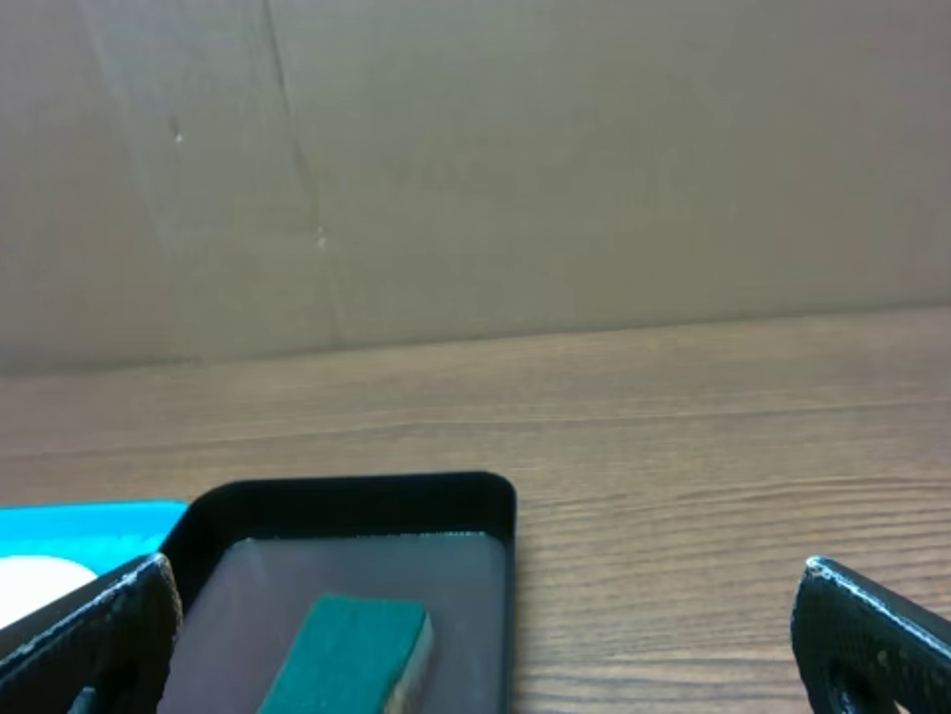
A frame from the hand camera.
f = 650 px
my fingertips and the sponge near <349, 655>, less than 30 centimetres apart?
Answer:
yes
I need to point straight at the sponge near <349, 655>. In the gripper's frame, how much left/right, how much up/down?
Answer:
5.7 centimetres to the left, 15.9 centimetres down
